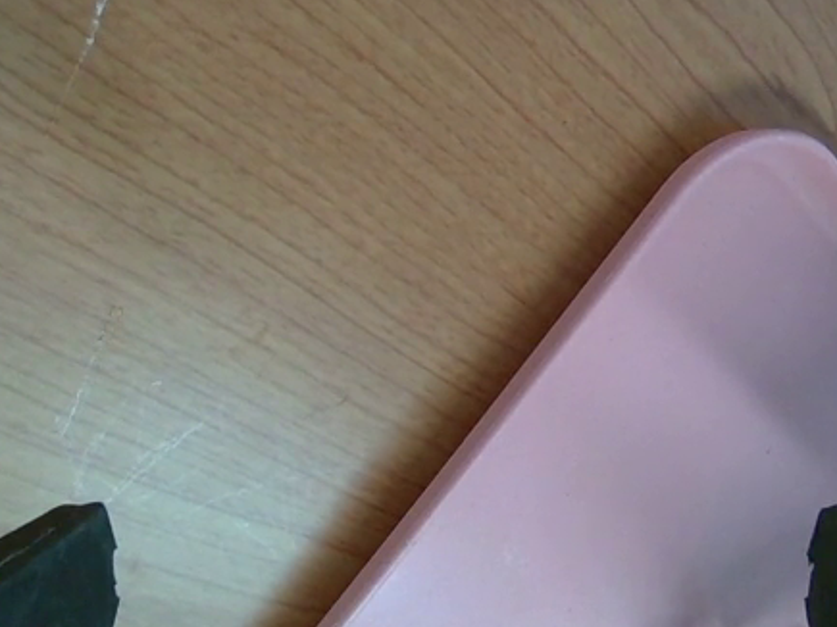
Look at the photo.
Operator check: the pink tray at (757, 368) left or right of TCP? Return JSON.
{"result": "right"}
Along the approach direction, how far is the pink tray at (757, 368) past the fingertips? I need it in cm. Return JSON.
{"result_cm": 12.1}
